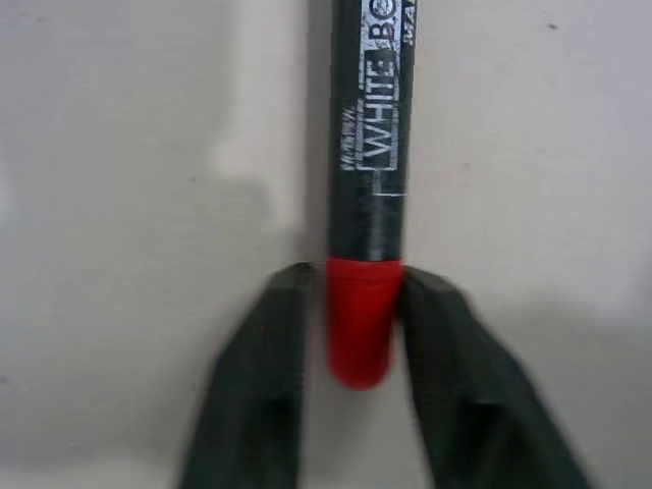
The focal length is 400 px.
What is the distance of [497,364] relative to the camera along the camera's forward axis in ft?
0.219

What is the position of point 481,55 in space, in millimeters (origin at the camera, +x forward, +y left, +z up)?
(96, -37, 46)

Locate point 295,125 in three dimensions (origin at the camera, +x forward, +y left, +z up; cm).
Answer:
(9.6, 0.7, 2.9)

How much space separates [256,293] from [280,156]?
35mm

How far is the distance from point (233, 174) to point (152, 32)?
3.7 cm

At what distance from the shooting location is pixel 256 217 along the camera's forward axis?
0.325 feet

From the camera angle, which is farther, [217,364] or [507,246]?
[507,246]

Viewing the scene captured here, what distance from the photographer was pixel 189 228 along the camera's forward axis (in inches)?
3.88

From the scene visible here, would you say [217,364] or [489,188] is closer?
[217,364]

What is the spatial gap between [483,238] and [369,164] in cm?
4.1

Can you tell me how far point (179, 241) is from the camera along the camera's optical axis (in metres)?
0.099

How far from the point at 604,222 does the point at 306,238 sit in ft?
0.255

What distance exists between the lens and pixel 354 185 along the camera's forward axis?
8.4 cm

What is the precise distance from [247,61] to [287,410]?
0.249ft

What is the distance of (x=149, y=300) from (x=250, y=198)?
0.118 feet

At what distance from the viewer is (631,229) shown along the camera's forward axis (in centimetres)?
10.4

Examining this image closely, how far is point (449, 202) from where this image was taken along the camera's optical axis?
10.2 centimetres

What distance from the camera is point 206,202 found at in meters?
0.098

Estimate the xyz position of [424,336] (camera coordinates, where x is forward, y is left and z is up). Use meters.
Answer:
(0.079, -0.019, -0.018)

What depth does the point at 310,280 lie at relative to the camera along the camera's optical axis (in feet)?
0.289
